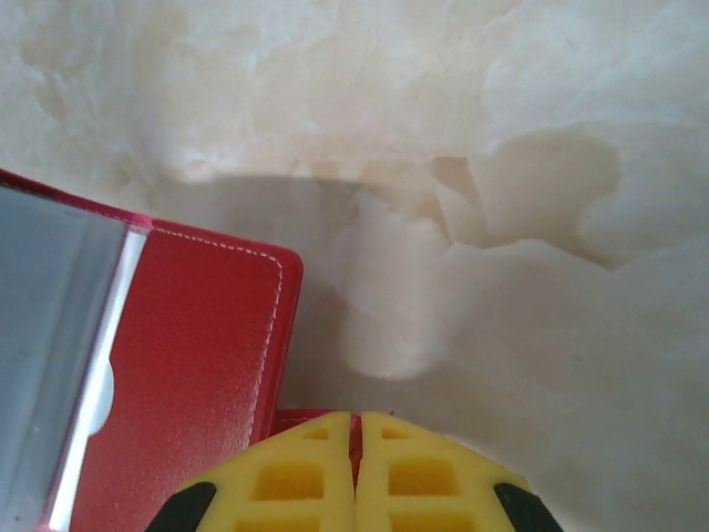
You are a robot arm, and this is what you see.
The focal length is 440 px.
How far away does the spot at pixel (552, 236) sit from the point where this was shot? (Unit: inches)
3.7 in
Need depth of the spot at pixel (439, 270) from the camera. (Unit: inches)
4.2 in
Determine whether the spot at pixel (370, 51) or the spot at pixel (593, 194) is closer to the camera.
the spot at pixel (593, 194)
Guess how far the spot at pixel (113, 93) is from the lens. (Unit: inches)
6.7 in
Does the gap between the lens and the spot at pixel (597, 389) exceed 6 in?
no
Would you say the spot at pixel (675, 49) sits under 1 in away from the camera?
no
